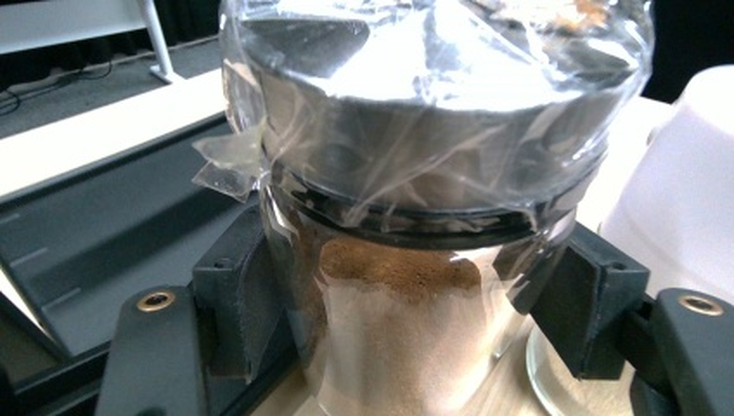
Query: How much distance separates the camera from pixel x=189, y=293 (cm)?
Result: 6.8
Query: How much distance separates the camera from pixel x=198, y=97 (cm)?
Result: 33.2
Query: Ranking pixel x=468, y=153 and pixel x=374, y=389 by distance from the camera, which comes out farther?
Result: pixel x=374, y=389
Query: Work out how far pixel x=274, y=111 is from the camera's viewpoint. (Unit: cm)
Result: 5.5
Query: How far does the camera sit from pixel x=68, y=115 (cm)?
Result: 151.9
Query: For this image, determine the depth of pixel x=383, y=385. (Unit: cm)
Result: 8.2
